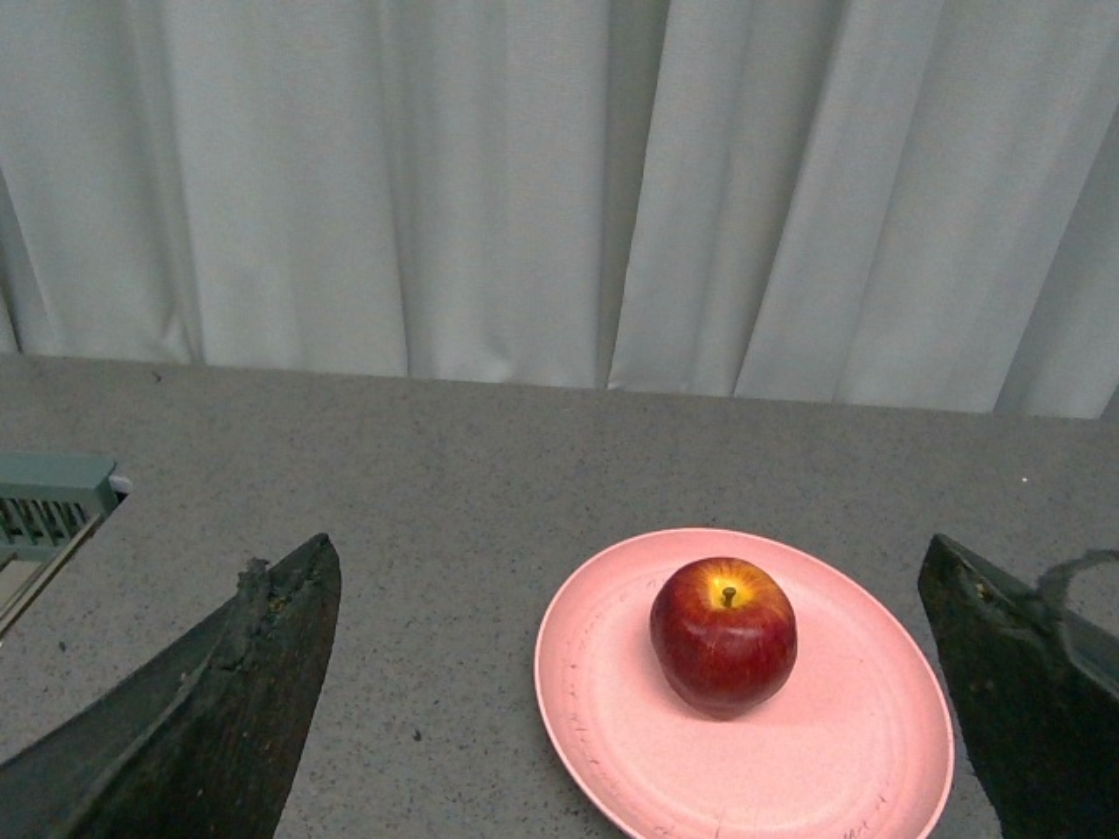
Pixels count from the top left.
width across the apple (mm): 76
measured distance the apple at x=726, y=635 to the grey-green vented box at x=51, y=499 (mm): 519
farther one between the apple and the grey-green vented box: grey-green vented box
